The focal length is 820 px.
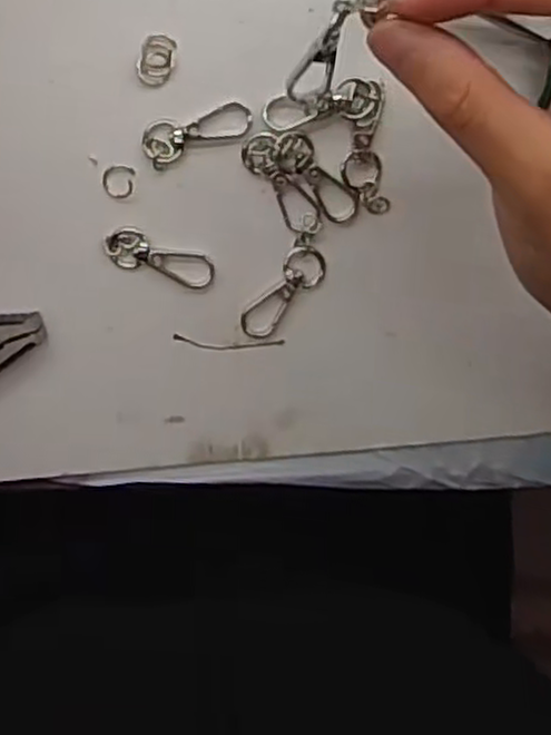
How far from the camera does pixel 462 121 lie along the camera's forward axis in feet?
0.64

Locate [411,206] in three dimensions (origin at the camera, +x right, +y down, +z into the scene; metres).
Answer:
(0.050, -0.059, 0.301)

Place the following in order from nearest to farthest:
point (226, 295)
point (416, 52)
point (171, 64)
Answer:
1. point (416, 52)
2. point (171, 64)
3. point (226, 295)

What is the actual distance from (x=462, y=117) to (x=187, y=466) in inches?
7.21

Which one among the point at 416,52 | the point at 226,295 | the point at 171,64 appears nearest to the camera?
the point at 416,52

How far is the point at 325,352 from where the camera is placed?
1.040ft

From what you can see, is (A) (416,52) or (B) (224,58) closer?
(A) (416,52)

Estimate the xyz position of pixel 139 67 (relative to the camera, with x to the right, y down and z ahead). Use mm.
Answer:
(-49, -107, 280)

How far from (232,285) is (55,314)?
2.66 inches

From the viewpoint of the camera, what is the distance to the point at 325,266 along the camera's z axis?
309mm

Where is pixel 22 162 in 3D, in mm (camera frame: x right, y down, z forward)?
(-93, -75, 291)

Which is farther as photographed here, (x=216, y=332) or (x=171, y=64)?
(x=216, y=332)

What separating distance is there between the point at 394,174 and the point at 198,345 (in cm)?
9.8

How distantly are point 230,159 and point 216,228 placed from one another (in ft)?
0.09

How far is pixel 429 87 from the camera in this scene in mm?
194

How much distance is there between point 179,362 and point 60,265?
0.191 feet

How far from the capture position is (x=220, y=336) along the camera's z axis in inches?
12.37

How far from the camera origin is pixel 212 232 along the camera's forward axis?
0.30 m

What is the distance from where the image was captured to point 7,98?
0.28 m

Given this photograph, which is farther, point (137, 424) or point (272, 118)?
point (137, 424)

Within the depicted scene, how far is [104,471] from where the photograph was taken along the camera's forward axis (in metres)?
0.33

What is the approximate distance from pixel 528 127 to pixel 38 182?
179 mm

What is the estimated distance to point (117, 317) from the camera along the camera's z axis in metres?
0.31
